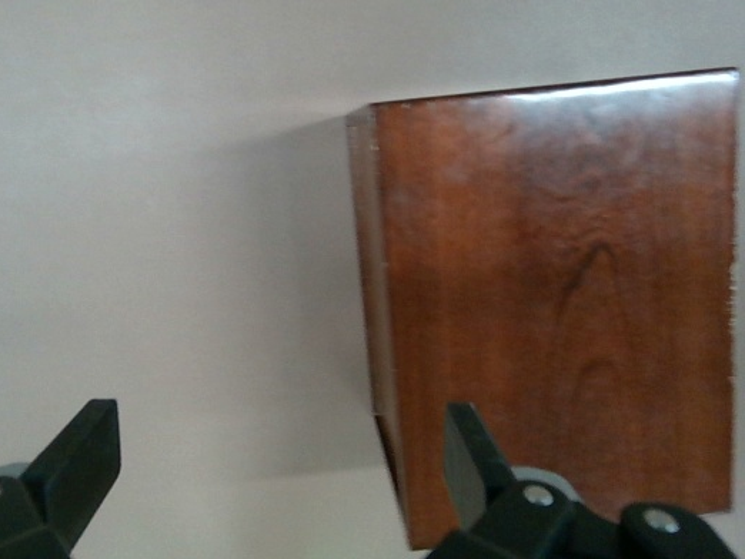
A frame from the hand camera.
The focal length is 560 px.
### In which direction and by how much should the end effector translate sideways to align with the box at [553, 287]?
18.2 cm right.

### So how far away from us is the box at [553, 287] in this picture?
40.1 cm.

